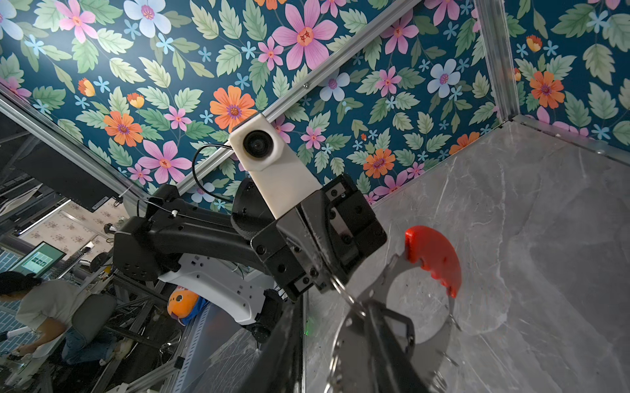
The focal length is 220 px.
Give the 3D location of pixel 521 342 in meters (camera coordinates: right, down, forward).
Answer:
(0.278, 0.210, 0.321)

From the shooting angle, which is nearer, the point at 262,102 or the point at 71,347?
the point at 262,102

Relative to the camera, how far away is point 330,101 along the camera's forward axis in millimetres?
606

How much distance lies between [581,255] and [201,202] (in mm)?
900

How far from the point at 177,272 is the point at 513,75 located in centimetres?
86.1

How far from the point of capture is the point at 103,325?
2.014m

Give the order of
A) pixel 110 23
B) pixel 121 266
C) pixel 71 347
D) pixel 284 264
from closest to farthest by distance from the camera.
pixel 284 264
pixel 121 266
pixel 110 23
pixel 71 347

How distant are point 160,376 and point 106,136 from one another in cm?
73.3

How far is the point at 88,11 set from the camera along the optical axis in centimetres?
46.5

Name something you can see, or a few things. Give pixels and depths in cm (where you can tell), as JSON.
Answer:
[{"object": "monitor", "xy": [41, 260]}, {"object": "keys", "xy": [345, 293], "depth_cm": 11.2}]

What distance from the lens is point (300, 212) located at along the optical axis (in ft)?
0.575

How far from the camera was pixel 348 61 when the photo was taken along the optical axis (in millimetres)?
562

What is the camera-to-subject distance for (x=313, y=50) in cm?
54.0

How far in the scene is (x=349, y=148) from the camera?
0.681m

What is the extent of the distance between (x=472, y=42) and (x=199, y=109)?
72.3cm

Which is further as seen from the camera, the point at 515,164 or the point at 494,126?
the point at 494,126

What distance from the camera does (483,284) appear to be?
396 millimetres

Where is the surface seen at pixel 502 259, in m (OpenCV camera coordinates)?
(0.314, 0.120, 0.403)
